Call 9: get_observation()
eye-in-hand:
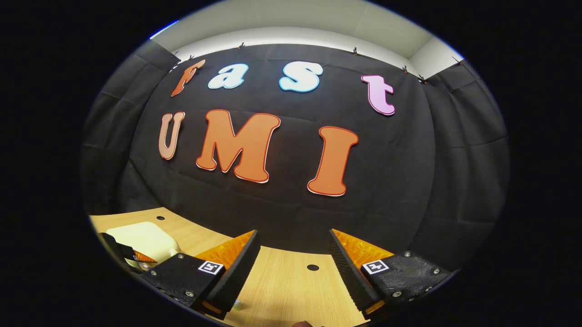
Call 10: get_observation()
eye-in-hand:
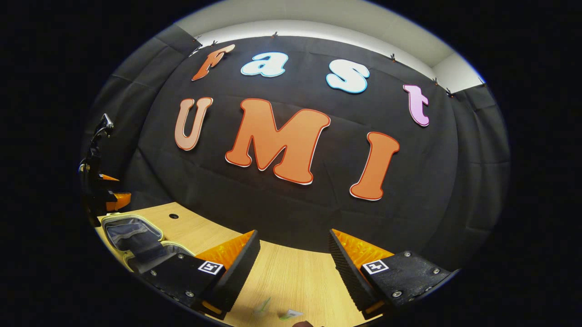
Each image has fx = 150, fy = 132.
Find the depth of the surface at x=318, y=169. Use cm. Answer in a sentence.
The depth of the surface at x=318, y=169 is 51.6 cm.
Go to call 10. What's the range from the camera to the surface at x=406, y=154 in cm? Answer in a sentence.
The camera sees the surface at x=406, y=154 at a depth of 47.0 cm.
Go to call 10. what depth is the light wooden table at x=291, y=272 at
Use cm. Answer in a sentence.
The light wooden table at x=291, y=272 is at a depth of 44.8 cm.
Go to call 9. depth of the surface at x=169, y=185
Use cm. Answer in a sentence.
Relative to the camera, the surface at x=169, y=185 sits at a depth of 60.0 cm.
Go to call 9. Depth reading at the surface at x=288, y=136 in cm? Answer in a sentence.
From the lens, the surface at x=288, y=136 is about 53.1 cm away.
